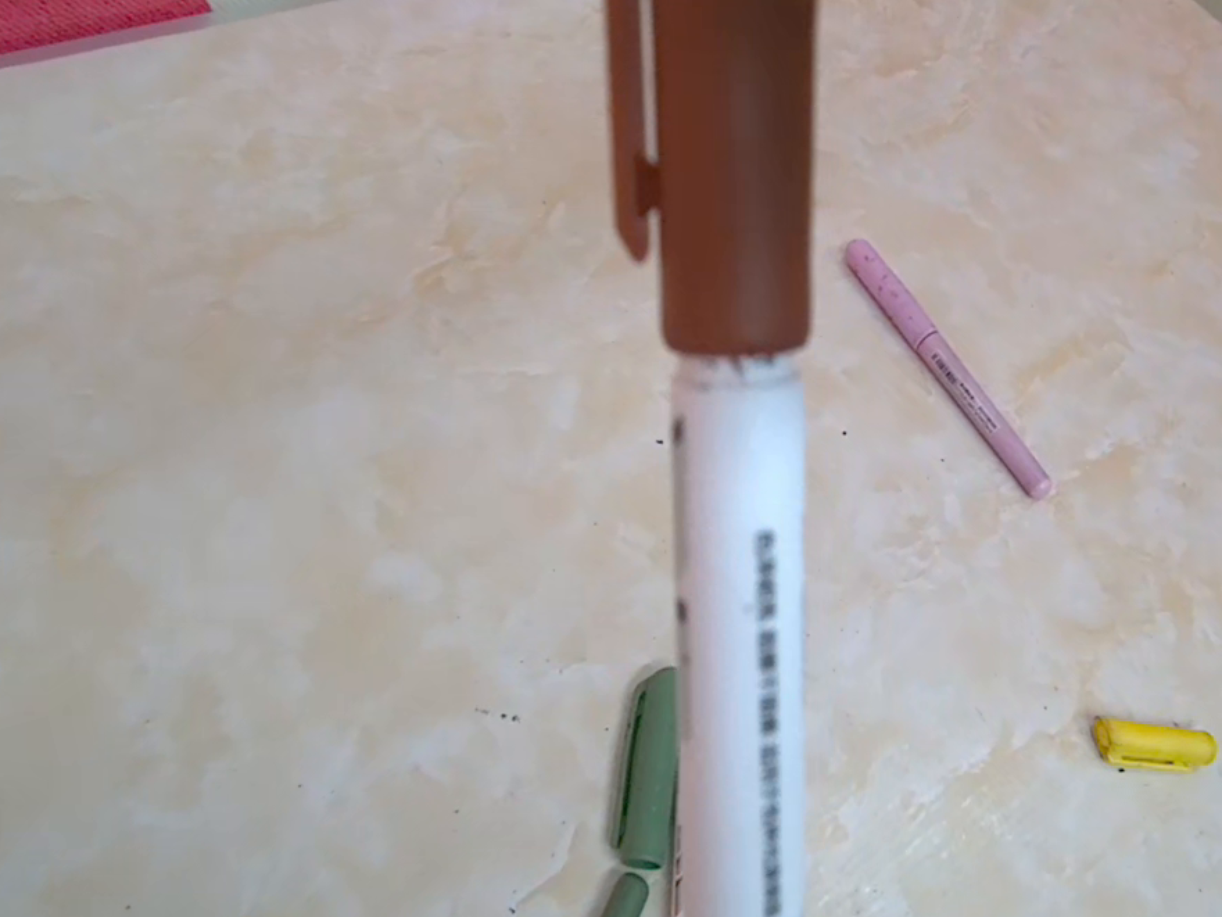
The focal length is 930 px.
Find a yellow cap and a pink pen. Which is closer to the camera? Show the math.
Yellow cap: at (1156, 741), depth ≈ 32.3 cm
Pink pen: at (948, 366), depth ≈ 40.0 cm
Comparison: 32.3 < 40.0
Closer: yellow cap
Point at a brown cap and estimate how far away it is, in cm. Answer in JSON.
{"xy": [726, 54], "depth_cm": 5.9}
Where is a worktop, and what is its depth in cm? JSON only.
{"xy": [4, 515], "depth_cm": 30.8}
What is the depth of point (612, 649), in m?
0.319
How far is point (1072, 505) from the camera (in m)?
0.383
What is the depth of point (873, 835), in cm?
30.0
